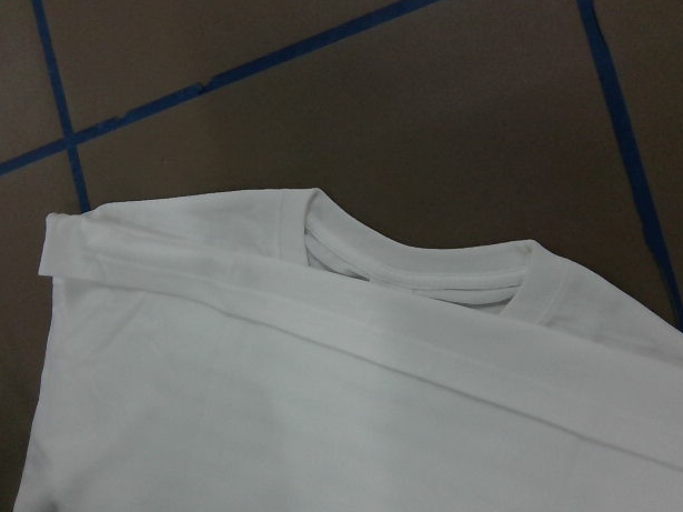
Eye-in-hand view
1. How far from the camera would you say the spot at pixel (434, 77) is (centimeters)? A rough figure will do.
34 cm
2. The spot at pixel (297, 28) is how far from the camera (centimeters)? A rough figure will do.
36 cm
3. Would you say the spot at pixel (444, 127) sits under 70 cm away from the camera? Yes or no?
yes
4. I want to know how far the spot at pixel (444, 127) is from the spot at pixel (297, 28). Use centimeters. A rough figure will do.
13 cm
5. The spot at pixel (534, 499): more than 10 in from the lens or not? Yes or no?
yes
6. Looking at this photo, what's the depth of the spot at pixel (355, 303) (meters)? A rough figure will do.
0.35 m
